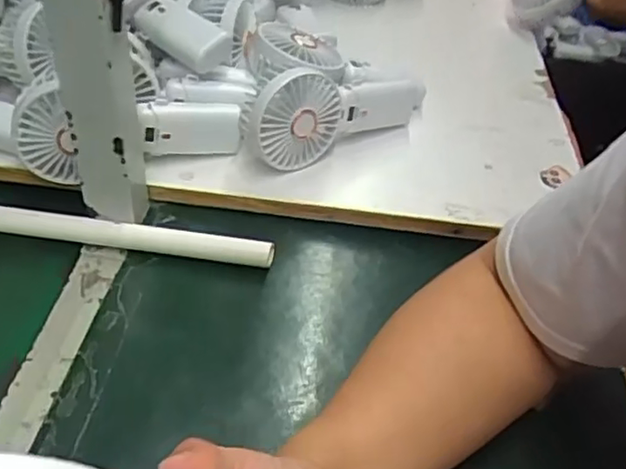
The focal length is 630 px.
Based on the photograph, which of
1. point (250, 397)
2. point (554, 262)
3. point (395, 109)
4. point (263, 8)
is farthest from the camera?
point (263, 8)

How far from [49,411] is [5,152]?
250 millimetres

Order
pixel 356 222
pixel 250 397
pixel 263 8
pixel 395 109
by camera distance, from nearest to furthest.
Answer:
1. pixel 250 397
2. pixel 356 222
3. pixel 395 109
4. pixel 263 8

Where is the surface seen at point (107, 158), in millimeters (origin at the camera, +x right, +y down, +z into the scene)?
(-151, -56, 465)

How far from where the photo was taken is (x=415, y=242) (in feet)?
1.767

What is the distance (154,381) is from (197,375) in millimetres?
28

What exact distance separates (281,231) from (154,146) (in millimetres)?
130

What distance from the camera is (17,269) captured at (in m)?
0.493

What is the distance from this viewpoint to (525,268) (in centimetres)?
37.6

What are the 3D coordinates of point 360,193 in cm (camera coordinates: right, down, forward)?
(4.1, -3.5, 54.4)

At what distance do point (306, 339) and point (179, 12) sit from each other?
321mm

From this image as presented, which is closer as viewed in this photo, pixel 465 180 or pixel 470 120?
pixel 465 180

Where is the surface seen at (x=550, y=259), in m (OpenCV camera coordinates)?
(0.133, 0.014, 0.355)

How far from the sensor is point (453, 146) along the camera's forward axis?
62.0cm

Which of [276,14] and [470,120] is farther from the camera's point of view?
[276,14]

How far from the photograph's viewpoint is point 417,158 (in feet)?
1.989

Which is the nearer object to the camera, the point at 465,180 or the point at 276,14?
the point at 465,180

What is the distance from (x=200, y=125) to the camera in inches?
21.53

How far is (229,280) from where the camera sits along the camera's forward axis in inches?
19.26

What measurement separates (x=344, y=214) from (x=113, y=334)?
0.689 ft

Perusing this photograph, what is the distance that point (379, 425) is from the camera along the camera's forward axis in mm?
344

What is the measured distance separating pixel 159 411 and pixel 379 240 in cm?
23.3

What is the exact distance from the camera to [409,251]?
53.4 cm
